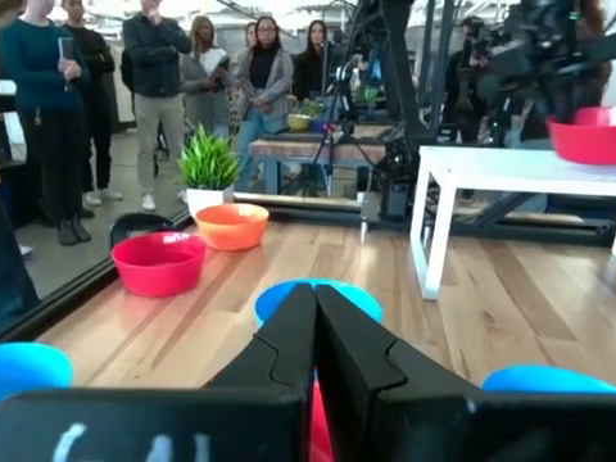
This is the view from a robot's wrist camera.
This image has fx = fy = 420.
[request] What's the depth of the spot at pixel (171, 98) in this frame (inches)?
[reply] 114.9in
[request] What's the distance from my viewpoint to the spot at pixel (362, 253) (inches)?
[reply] 26.2in
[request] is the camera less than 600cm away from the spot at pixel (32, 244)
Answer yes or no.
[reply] yes
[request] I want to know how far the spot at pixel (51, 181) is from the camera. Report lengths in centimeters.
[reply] 274.1cm
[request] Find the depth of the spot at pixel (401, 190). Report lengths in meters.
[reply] 0.750m
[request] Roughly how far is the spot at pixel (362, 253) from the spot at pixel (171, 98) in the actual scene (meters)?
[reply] 2.679m
